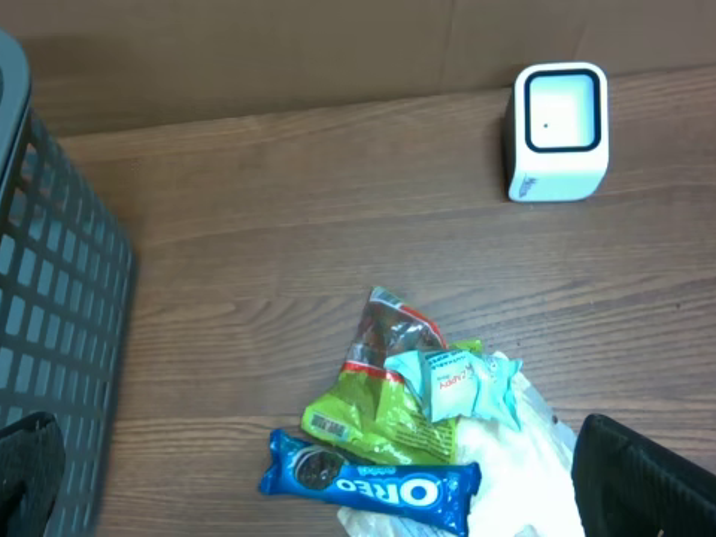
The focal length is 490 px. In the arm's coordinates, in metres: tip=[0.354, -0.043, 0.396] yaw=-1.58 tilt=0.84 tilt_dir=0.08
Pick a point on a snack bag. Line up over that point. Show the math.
Snack bag: pixel (366, 418)
Where the gripper would land: (350, 459)
Gap right in the picture ≈ 0.015 m
Gap up in the picture ≈ 0.035 m
Picture right, in the arm's axes = (cos(yaw), sin(yaw)) = (cos(-1.58), sin(-1.58)) = (-0.009, -1.000)
Picture up, in the arm's axes = (-sin(yaw), cos(yaw)) = (1.000, -0.009)
Move = gap right × picture right + gap up × picture up = 0.015 × (-0.009, -1.000) + 0.035 × (1.000, -0.009) = (0.035, -0.015) m
Target = tip + move = (0.354, -0.043) + (0.035, -0.015) = (0.389, -0.058) m
Length of the move = √(0.035² + (-0.015)²) = 0.038 m
Lined up before the move (within 0.02 m)? 0.038 ≥ 0.02, so no
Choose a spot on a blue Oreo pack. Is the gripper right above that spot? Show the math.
Blue Oreo pack: pixel (419, 492)
Where the gripper would land: (350, 459)
Gap right in the picture ≈ 0.055 m
Gap up in the picture ≈ -0.025 m
Picture right, in the arm's axes = (cos(yaw), sin(yaw)) = (cos(-1.58), sin(-1.58)) = (-0.009, -1.000)
Picture up, in the arm's axes = (-sin(yaw), cos(yaw)) = (1.000, -0.009)
Move = gap right × picture right + gap up × picture up = 0.055 × (-0.009, -1.000) + (-0.025) × (1.000, -0.009) = (-0.025, -0.055) m
Target = tip + move = (0.354, -0.043) + (-0.025, -0.055) = (0.329, -0.098) m
Length of the move = √((-0.025)² + (-0.055)²) = 0.060 m
Lined up (within 0.02 m)? 0.060 ≥ 0.02, so no
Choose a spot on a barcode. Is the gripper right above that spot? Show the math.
Barcode: pixel (324, 424)
Where the gripper would land: (350, 459)
Gap right in the picture ≈ -0.024 m
Gap up in the picture ≈ 0.031 m
Picture right, in the arm's axes = (cos(yaw), sin(yaw)) = (cos(-1.58), sin(-1.58)) = (-0.009, -1.000)
Picture up, in the arm's axes = (-sin(yaw), cos(yaw)) = (1.000, -0.009)
Move = gap right × picture right + gap up × picture up = -0.024 × (-0.009, -1.000) + 0.031 × (1.000, -0.009) = (0.031, 0.024) m
Target = tip + move = (0.354, -0.043) + (0.031, 0.024) = (0.385, -0.019) m
Length of the move = √(0.031² + 0.024²) = 0.039 m
Lined up (within 0.02 m)? 0.039 ≥ 0.02, so no
